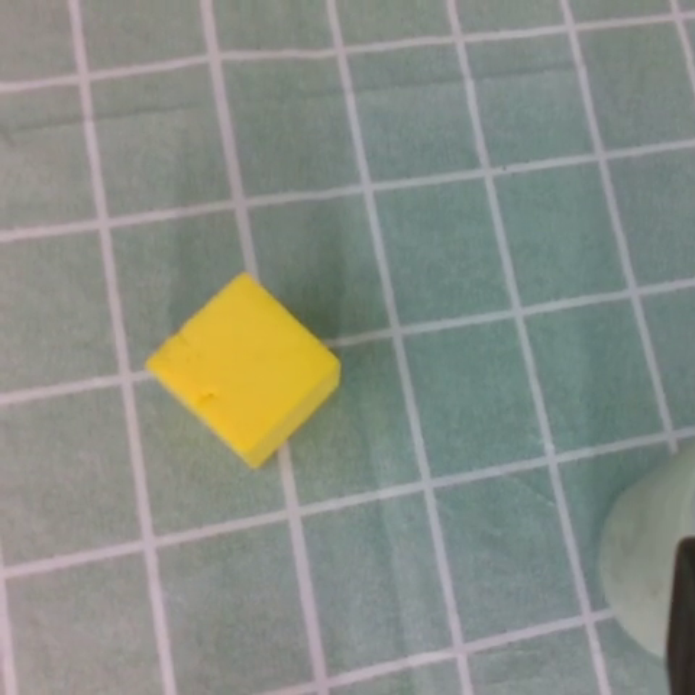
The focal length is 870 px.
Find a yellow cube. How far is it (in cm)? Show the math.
Location: (242, 362)
Edge pixels: (194, 315), (301, 423)
Apparent span = sqrt((301 - 194)^2 + (423 - 315)^2) = 152 px
True span ≈ 4.3 cm
Distance = focal length * true span / apparent span = 870 * 4.3 / 152 = 24.6 cm
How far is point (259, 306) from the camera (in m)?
0.243
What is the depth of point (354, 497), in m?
0.274
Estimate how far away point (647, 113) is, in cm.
32.0
